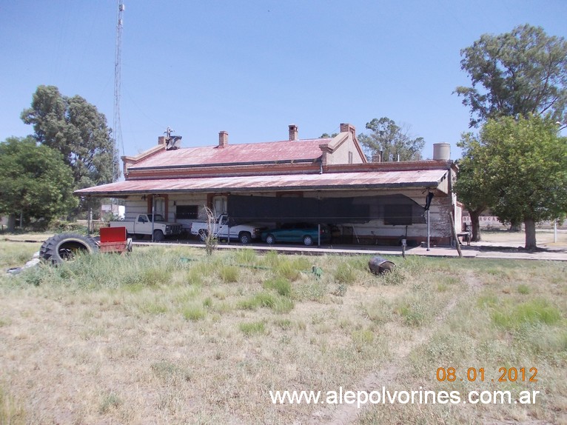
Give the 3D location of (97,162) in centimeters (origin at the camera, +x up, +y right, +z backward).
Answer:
(623, -2321, -5306)

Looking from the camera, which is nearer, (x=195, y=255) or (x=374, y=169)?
(x=195, y=255)

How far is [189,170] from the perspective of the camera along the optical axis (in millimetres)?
30391

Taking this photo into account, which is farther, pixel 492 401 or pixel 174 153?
pixel 174 153

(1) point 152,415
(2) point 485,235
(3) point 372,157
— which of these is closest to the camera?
(1) point 152,415

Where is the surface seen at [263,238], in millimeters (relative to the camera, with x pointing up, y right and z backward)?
(-1511, -1170, -24469)

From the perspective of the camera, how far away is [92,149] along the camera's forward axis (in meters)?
53.6

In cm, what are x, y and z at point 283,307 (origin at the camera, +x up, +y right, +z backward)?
(-181, 1, -809)

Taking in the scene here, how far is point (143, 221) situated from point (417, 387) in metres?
25.4

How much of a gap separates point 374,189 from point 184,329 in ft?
49.5

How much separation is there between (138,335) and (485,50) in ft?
145

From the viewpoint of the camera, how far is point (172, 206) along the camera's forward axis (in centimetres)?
3022

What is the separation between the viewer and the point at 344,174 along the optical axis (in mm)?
24734

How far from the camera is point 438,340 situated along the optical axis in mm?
5977

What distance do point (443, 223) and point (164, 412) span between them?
21386mm

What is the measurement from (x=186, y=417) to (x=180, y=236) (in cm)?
2559

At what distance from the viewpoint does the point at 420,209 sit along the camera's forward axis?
20078mm

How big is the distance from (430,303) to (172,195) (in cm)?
2429

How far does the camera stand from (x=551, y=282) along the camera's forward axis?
10.7 m

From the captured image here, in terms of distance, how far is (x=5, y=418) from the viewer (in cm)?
366

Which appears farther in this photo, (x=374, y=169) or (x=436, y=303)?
(x=374, y=169)

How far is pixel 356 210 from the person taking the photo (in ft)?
69.9

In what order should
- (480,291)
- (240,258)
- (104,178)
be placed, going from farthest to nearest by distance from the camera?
1. (104,178)
2. (240,258)
3. (480,291)
